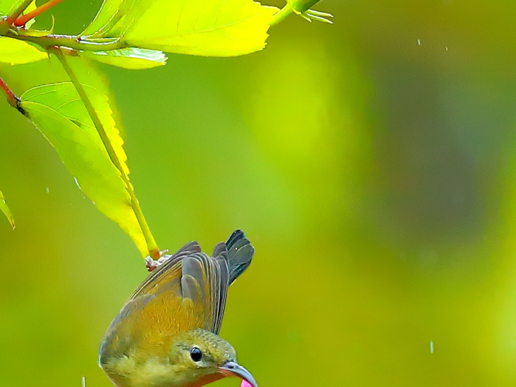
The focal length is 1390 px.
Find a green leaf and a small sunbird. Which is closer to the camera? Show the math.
Green leaf: pixel (86, 148), depth ≈ 42.0 cm
Small sunbird: pixel (177, 328), depth ≈ 46.7 cm
Depths: 42.0 < 46.7
Answer: green leaf
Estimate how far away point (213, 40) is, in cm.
39.7
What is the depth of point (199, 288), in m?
0.48
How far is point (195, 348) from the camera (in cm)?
44.3
